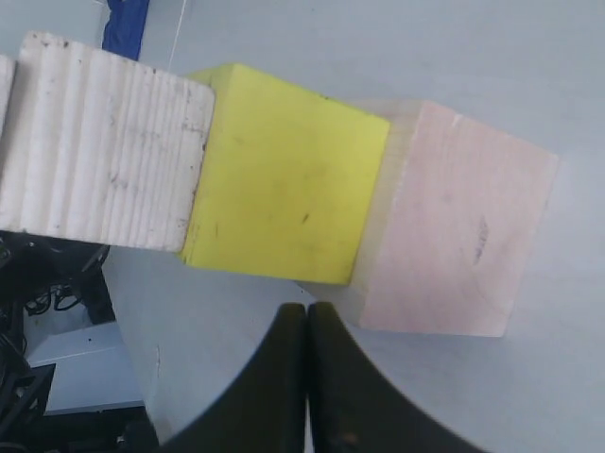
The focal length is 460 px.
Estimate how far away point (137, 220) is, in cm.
12.8
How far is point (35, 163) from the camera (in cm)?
11.3
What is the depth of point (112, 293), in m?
0.832
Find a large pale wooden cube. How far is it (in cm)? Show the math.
Position in the image: (463, 189)
Edges: (397, 331), (463, 116)
Size in the image = sqrt((463 - 397)^2 + (331 - 116)^2) = 225 px
Actual size: about 7.7 cm
Distance = focal length * actual size / size in the image = 460 * 7.7 / 225 = 15.7 cm
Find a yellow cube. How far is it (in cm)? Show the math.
Position in the image: (293, 158)
Edges: (266, 275), (292, 84)
Size in the image = sqrt((292 - 266)^2 + (275 - 84)^2) = 193 px
Actual size: about 5.8 cm
Distance = focal length * actual size / size in the image = 460 * 5.8 / 193 = 13.8 cm
